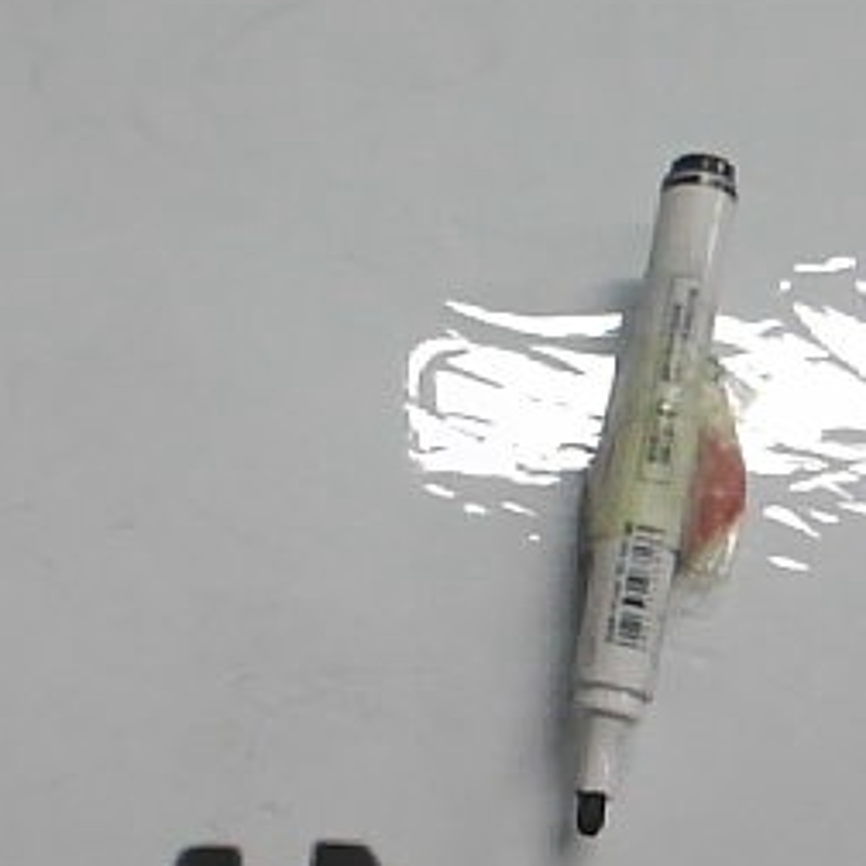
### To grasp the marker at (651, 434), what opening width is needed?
About 0.7 inches, judging by the image.

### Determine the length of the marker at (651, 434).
5.5 inches or so.

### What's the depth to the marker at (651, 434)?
The depth is 12.9 inches.

